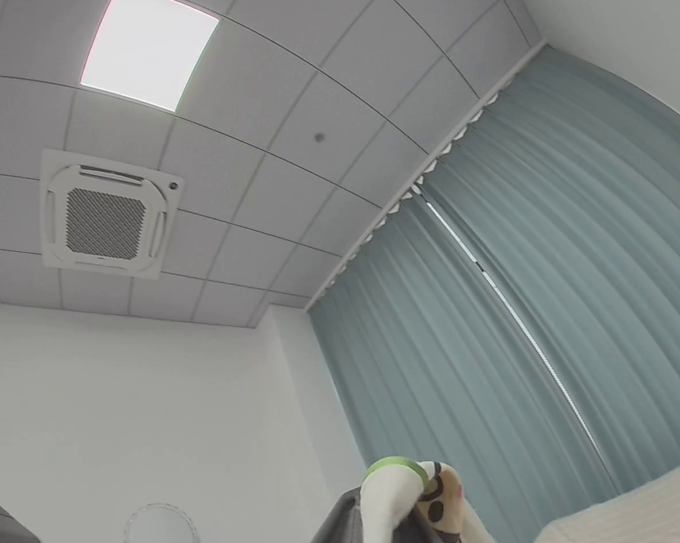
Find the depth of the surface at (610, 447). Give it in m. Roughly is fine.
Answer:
1.0
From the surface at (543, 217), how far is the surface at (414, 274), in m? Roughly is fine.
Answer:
1.0
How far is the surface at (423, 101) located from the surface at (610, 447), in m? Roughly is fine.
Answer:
2.5
